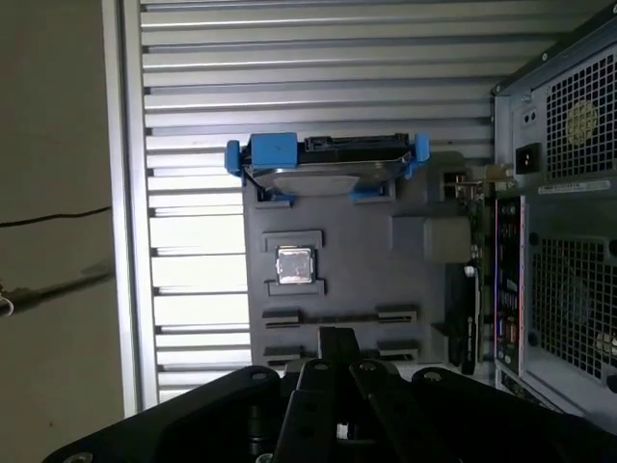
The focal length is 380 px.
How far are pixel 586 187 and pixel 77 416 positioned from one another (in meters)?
1.443

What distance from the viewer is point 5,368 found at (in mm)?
1183

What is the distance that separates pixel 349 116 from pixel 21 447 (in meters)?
1.496

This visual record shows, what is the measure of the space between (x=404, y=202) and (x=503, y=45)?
0.181 m

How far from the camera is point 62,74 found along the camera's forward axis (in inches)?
45.15

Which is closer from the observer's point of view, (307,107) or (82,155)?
(307,107)

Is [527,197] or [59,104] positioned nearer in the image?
[527,197]

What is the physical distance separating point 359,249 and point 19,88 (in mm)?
1298

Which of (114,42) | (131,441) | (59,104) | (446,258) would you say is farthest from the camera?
(59,104)

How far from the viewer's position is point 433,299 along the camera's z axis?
0.370 metres

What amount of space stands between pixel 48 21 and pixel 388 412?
1.500 m

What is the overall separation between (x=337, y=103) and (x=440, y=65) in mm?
107

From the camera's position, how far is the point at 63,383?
1.182 meters

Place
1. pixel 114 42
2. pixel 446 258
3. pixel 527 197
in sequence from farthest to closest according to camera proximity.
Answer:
pixel 114 42, pixel 527 197, pixel 446 258

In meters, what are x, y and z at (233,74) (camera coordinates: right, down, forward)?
(-0.074, -0.157, 0.370)

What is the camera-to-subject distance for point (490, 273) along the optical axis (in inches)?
15.04

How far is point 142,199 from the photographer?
0.375 metres

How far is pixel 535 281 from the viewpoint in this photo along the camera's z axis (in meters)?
0.308

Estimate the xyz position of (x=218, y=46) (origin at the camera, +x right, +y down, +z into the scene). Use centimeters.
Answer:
(-8.9, -18.5, 36.9)

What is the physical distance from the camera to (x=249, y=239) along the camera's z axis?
1.210ft

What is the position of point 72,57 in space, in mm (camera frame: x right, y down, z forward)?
(-720, -543, 1146)

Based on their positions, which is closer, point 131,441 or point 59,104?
point 131,441

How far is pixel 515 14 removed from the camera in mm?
366
